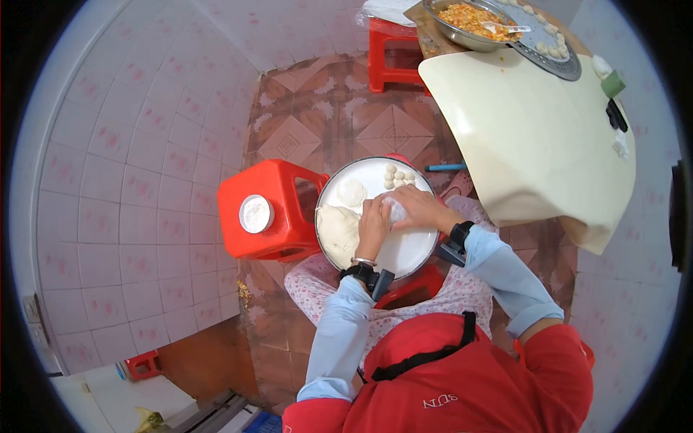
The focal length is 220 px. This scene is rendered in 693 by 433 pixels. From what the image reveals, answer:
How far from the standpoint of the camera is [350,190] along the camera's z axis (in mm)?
605

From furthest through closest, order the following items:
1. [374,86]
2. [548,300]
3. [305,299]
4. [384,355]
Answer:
[374,86] > [305,299] > [384,355] > [548,300]

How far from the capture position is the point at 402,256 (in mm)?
564

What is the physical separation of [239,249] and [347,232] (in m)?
0.394

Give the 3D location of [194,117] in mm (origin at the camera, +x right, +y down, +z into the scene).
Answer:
(-753, -482, 807)

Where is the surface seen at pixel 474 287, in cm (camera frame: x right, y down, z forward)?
(31.6, 17.8, 47.9)

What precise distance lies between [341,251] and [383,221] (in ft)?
0.461

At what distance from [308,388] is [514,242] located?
1.171m

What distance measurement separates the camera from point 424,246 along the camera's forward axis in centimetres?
55.1

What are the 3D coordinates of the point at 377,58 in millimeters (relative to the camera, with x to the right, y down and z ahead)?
(147, -820, 934)

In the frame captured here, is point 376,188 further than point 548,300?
Yes

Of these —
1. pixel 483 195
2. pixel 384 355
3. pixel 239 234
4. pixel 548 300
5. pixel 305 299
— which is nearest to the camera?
pixel 548 300

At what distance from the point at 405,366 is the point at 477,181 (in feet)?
1.201

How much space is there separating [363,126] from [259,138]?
644 millimetres

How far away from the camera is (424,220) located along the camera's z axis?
0.456m

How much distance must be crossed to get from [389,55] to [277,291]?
162.5 centimetres

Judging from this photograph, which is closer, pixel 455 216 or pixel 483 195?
pixel 483 195

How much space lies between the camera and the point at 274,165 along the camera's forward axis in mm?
683

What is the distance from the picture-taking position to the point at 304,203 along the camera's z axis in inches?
40.73

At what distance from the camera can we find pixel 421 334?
0.385 metres

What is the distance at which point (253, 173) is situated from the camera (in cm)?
69.6

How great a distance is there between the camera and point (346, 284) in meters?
0.405

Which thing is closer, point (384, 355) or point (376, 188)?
point (384, 355)
